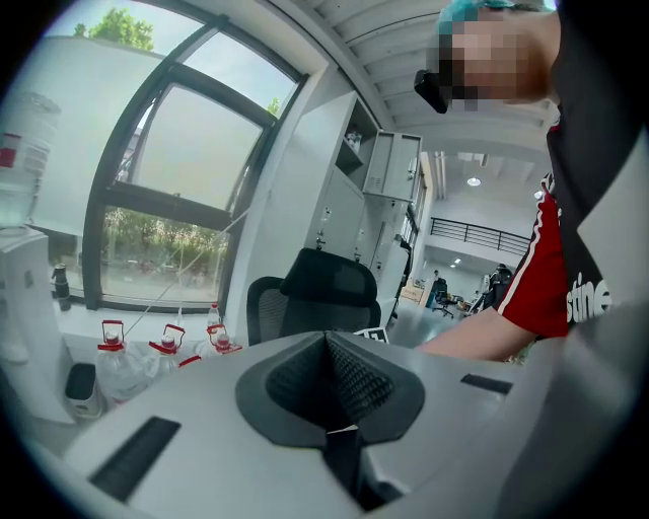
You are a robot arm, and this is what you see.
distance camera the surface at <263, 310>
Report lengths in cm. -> 45.5
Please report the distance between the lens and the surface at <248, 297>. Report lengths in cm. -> 43.2
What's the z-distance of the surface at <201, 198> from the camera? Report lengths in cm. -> 86.1
